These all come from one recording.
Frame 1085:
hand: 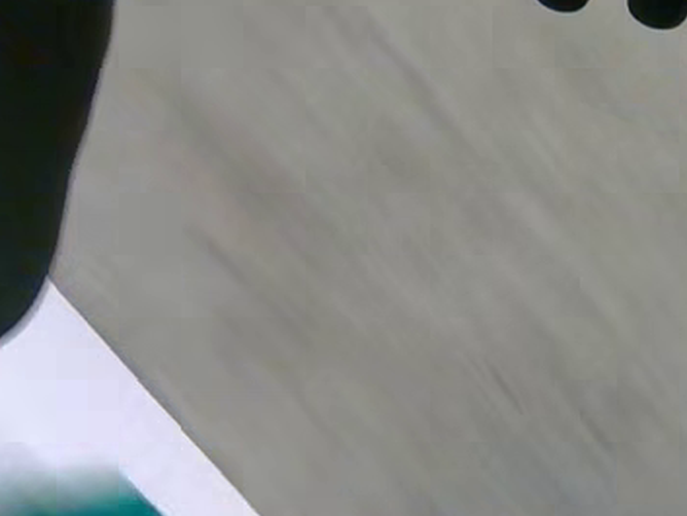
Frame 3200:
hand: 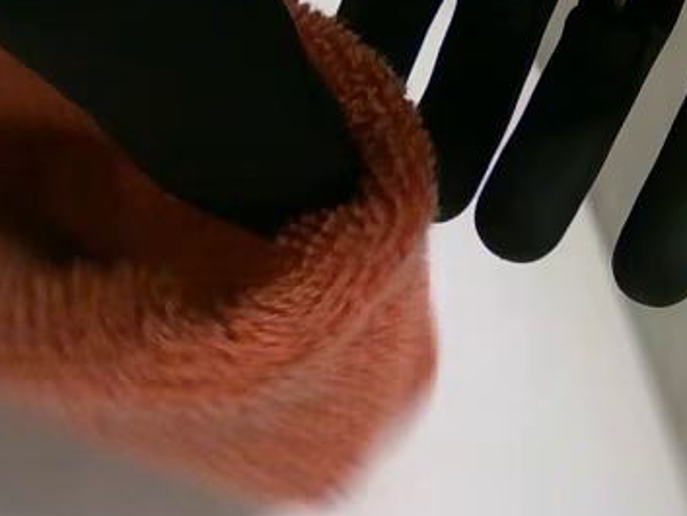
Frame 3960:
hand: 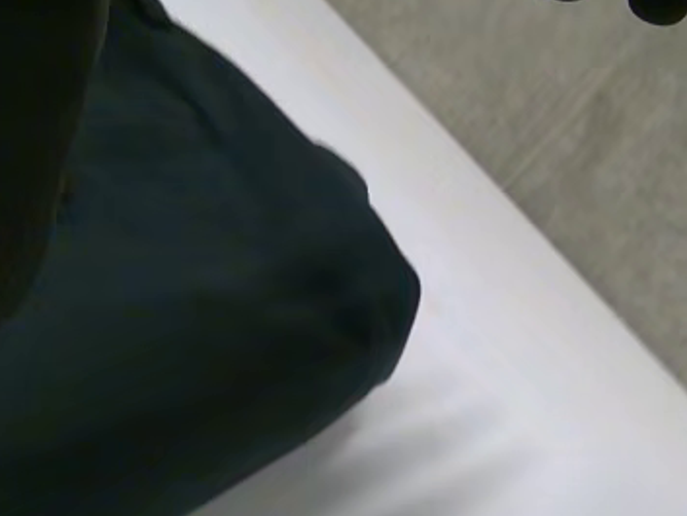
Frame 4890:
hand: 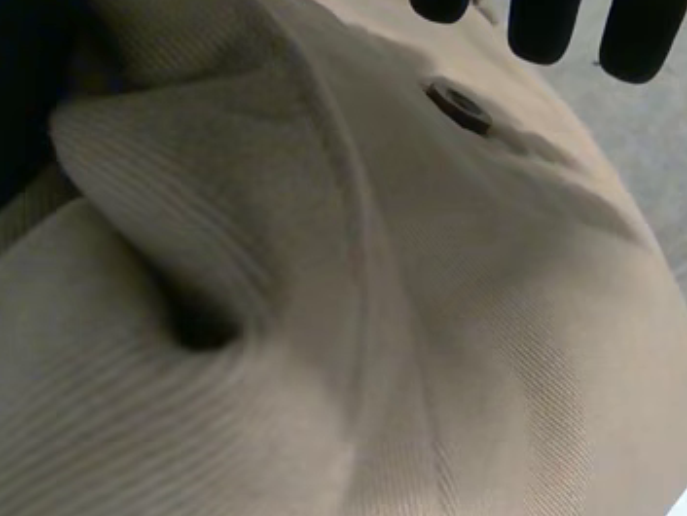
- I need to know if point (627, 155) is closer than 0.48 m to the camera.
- nope
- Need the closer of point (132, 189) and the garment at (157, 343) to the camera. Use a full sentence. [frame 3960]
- Checking point (132, 189) against the garment at (157, 343), the one with less depth is the garment at (157, 343).
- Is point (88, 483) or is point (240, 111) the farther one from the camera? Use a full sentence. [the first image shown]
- Of point (88, 483) and point (240, 111), the one with the larger depth is point (240, 111).
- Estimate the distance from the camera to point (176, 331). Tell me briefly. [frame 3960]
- Looking through the camera, point (176, 331) is about 0.224 m away.
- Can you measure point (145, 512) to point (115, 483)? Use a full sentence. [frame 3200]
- A string stretched from point (145, 512) to point (115, 483) would measure 0.010 m.
